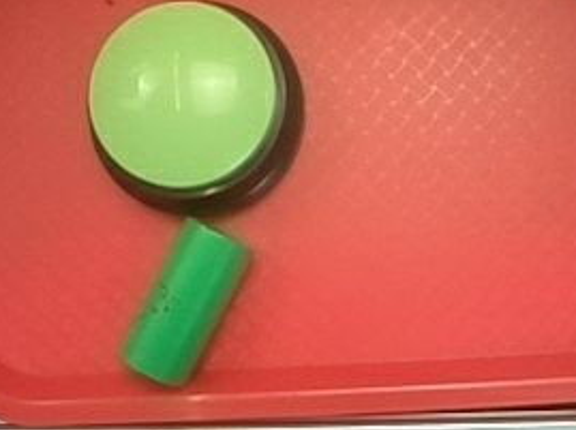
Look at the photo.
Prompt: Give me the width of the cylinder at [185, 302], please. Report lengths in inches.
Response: Probably around 1.1 in.

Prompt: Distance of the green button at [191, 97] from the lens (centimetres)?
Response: The camera is 26.5 cm from the green button at [191, 97].

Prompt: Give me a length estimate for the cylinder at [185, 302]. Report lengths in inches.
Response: It's 2.4 in long.

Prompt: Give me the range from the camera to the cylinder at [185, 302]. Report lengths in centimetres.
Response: About 26.9 cm from the camera.

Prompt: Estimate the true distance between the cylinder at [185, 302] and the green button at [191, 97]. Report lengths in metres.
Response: It's about 0.078 m.

